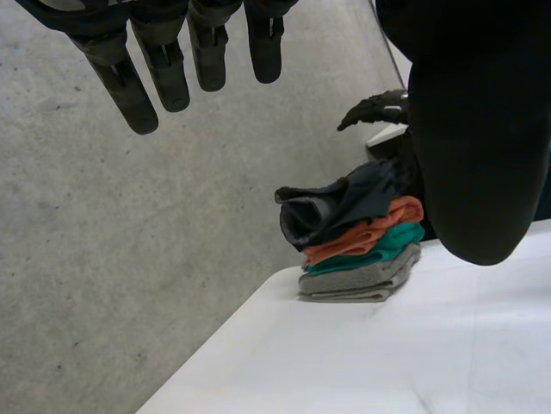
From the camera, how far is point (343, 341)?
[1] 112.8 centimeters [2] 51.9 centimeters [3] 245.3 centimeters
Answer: 2
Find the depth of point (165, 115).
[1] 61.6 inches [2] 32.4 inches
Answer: 2
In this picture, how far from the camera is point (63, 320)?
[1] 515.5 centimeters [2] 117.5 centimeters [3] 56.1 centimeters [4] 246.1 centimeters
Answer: 3
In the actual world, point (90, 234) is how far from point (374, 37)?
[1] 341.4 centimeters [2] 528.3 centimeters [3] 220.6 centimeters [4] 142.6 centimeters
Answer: 3
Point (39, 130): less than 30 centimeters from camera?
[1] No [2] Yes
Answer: 1
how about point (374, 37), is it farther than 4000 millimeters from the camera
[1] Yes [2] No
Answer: 2
